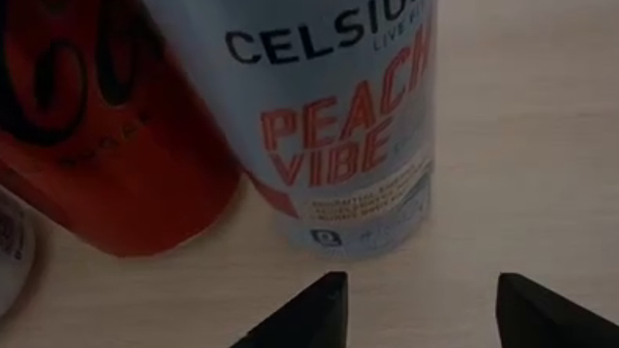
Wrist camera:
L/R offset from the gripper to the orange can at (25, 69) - Left: 3.2 in.
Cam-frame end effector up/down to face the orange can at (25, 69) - Up.
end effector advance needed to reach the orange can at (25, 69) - 0.3 in.
